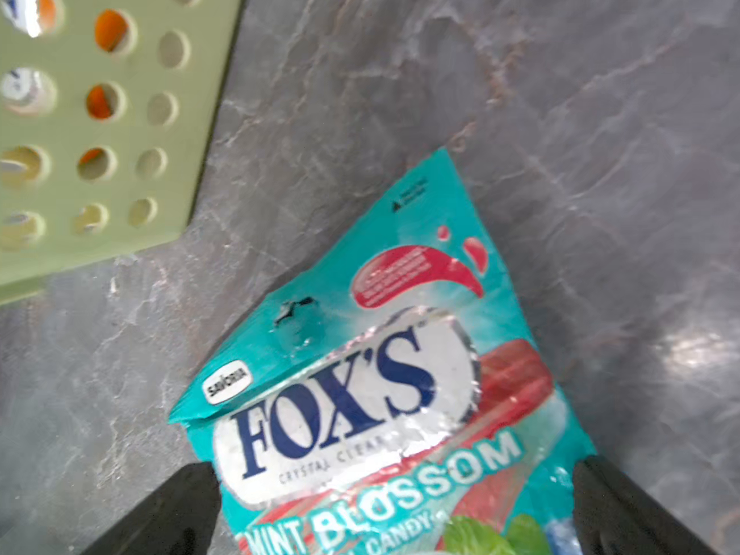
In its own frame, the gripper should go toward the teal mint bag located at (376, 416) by 0.5cm left and 0.7cm up.
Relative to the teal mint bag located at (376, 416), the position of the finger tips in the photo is lower.
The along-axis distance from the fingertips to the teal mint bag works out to 1.6cm.
